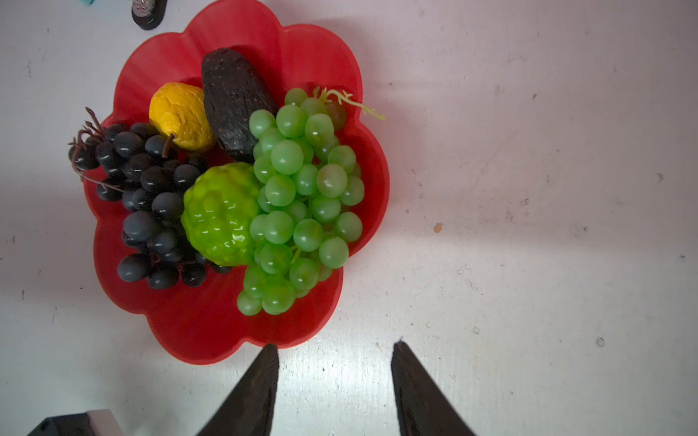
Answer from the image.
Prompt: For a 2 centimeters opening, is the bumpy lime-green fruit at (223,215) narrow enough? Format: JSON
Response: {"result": false}

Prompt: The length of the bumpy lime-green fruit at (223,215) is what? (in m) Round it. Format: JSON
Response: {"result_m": 0.06}

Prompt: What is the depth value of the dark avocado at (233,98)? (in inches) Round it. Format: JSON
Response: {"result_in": 7}

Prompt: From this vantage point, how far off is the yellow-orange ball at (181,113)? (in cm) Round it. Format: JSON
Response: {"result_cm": 19}

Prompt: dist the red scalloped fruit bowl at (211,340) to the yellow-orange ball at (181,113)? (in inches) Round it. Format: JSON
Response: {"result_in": 6}

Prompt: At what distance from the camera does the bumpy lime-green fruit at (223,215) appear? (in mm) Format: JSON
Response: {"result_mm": 155}

